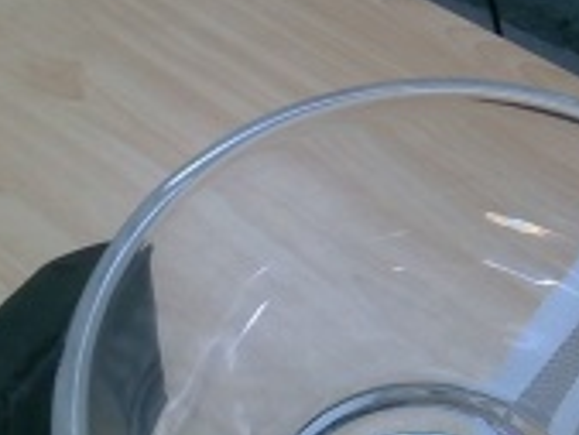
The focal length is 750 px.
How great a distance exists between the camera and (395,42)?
16.08 inches

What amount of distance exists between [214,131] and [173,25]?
0.085 m

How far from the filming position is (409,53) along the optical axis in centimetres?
40.3

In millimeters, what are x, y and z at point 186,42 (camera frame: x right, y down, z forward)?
(-54, -94, 409)

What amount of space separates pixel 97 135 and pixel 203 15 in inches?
4.02

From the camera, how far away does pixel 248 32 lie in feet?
1.359

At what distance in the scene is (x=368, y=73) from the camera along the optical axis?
39.3 centimetres

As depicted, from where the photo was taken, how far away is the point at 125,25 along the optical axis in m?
0.417

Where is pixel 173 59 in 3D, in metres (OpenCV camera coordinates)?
(-0.060, -0.083, 0.400)

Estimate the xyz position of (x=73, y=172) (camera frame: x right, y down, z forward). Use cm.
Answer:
(-9.8, -2.0, 35.3)

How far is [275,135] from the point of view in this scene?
0.356 ft

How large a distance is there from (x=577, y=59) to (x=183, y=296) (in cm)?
144.8

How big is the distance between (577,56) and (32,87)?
4.083ft

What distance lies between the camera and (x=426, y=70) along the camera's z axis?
0.394m

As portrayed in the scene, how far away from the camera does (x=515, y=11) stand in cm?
148.6

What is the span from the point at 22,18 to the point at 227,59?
11.8 centimetres

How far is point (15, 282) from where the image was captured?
1.037 feet
